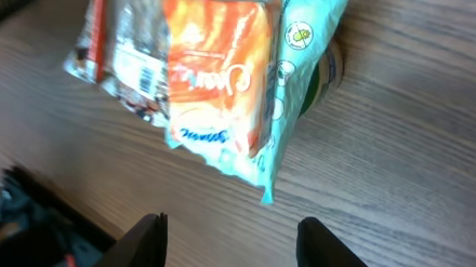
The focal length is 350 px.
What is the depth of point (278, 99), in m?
0.17
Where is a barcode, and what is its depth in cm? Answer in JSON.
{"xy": [146, 72], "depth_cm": 32.4}
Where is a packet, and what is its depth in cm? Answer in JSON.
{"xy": [223, 28], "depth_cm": 15.0}
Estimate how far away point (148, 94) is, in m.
0.33
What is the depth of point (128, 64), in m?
0.33
